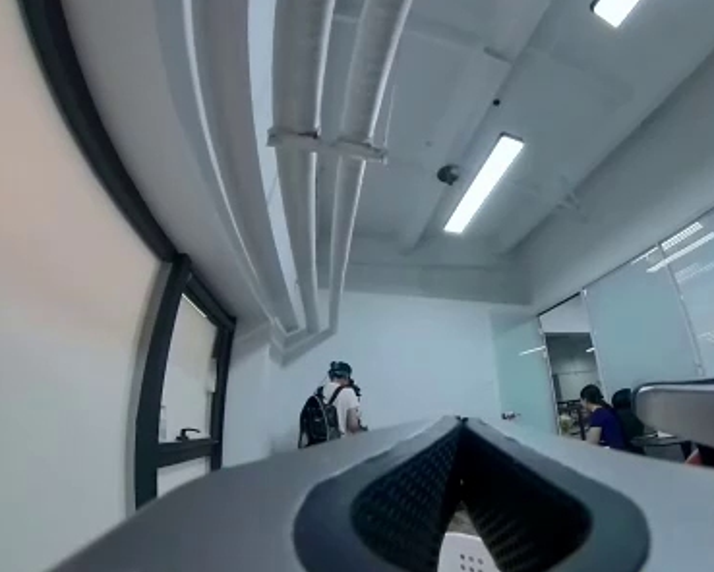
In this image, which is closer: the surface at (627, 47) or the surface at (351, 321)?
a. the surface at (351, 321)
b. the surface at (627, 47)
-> b. the surface at (627, 47)
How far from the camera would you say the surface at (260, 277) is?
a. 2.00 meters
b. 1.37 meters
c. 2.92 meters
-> a. 2.00 meters
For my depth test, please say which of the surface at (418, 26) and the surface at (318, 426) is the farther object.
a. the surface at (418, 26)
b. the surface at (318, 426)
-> b. the surface at (318, 426)
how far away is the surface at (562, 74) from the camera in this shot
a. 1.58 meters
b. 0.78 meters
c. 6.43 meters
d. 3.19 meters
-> a. 1.58 meters
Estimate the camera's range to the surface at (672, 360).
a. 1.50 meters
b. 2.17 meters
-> a. 1.50 meters
